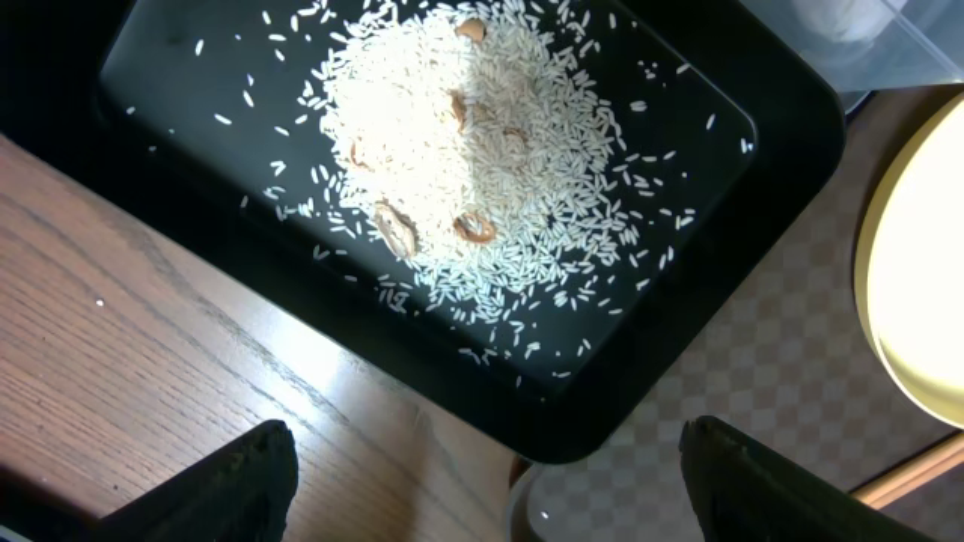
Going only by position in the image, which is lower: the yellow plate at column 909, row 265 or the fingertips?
In the image, the fingertips appear lower than the yellow plate at column 909, row 265.

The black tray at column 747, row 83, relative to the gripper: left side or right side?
Hmm, right.

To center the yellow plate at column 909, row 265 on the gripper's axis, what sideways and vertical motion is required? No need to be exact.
Go 21 cm right and 3 cm down.

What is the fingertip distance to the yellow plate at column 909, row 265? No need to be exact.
The fingertips are 25 cm from the yellow plate.

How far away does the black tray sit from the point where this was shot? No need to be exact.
About 20 cm from the camera.

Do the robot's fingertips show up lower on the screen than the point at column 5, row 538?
No.

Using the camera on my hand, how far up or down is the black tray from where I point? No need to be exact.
About 5 cm up.

